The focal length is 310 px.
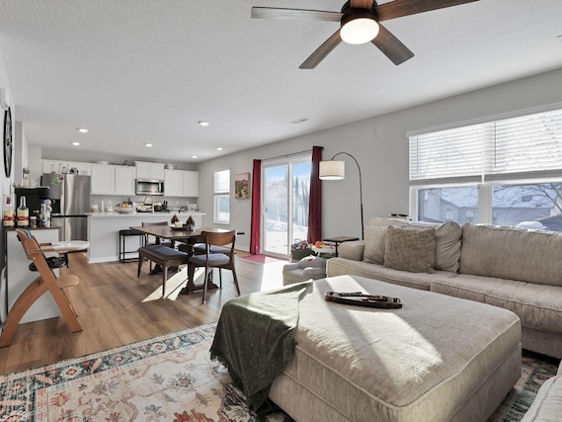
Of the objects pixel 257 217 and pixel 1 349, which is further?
pixel 257 217

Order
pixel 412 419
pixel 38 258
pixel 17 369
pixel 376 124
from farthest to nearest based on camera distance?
pixel 376 124 > pixel 38 258 > pixel 17 369 > pixel 412 419

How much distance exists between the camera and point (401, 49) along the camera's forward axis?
2082 millimetres

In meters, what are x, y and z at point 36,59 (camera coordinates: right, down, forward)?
(-2.28, -1.41, 2.94)

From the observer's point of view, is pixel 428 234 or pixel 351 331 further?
pixel 428 234

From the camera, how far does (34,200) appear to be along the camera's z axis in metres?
4.45

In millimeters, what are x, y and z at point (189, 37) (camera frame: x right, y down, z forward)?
(-737, -1399, 2510)

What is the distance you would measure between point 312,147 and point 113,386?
459cm

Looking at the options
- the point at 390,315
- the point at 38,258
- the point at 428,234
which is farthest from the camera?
the point at 428,234

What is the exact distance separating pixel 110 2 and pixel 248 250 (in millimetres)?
5690

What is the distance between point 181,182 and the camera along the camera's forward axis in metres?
9.20

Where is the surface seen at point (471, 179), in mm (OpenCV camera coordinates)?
(2271, -377, 3641)

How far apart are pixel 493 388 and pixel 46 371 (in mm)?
2609

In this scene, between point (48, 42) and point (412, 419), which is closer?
point (412, 419)

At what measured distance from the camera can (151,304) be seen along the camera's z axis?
3.37m

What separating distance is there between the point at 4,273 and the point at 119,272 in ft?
7.14

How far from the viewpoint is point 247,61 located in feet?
9.60

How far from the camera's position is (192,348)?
2.35m

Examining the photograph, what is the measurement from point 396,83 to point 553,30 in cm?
134

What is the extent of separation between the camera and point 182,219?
6.66 metres

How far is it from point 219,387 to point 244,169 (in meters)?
6.00

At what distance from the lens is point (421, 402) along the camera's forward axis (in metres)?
1.06

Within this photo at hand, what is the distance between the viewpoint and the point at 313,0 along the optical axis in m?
2.07
